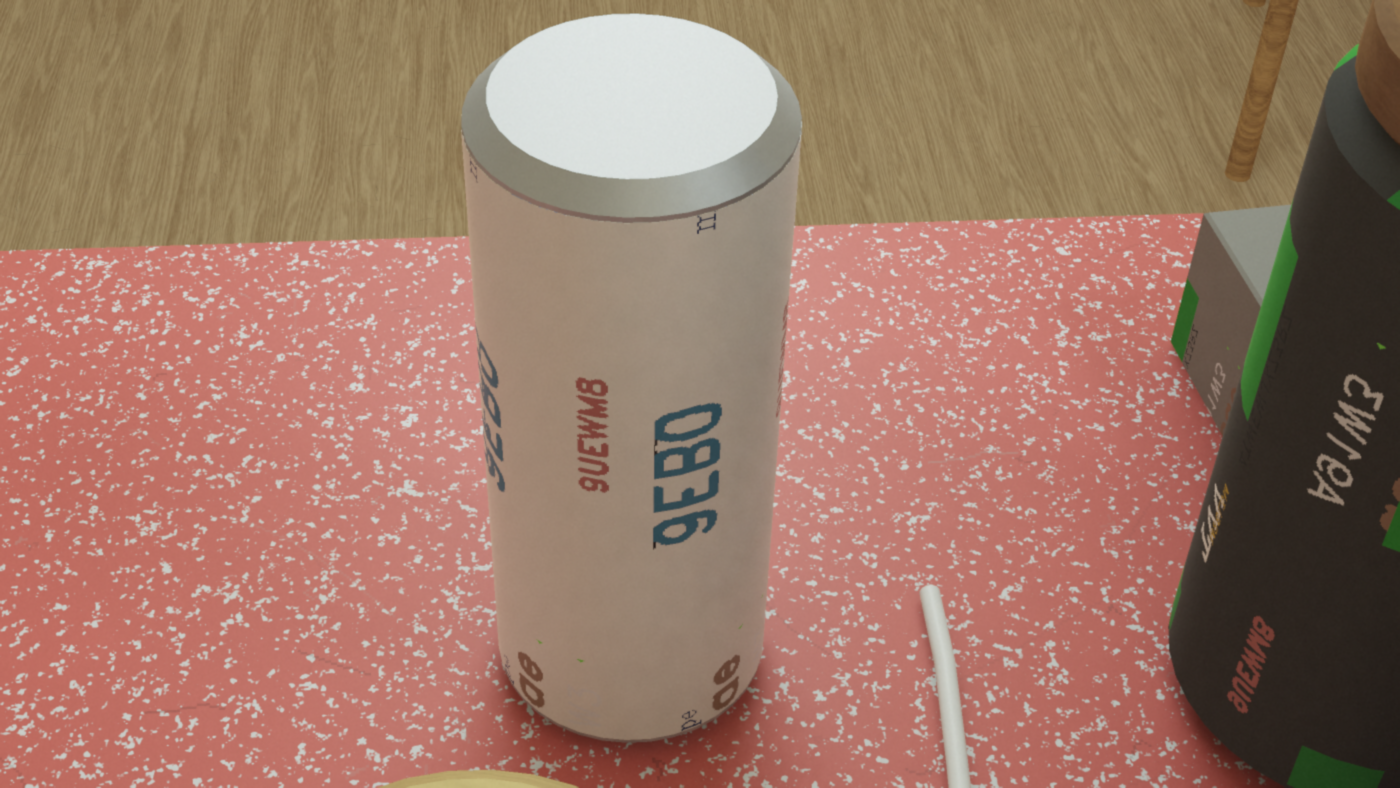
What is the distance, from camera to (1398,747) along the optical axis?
339 mm

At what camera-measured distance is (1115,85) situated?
223.2 cm

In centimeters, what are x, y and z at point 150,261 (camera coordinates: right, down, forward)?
(-13.6, -3.3, 47.1)

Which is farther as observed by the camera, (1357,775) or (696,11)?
(696,11)

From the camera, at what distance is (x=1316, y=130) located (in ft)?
0.988

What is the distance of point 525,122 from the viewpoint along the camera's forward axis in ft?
0.940

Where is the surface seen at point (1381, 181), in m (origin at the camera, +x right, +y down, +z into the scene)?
(0.101, -0.031, 0.281)

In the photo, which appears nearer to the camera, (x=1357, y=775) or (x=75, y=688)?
(x=1357, y=775)

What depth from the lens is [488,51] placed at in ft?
7.385

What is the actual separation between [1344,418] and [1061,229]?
0.192 meters

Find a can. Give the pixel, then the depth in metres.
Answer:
(631, 362), 0.296 metres

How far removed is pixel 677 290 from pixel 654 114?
0.089 feet

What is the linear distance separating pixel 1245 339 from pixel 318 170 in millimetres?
1754

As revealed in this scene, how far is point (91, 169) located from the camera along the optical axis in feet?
6.762

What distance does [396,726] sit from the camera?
36.9 centimetres

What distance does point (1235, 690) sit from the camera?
35.4 centimetres

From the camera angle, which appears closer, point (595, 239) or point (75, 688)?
point (595, 239)

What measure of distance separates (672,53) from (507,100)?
29mm
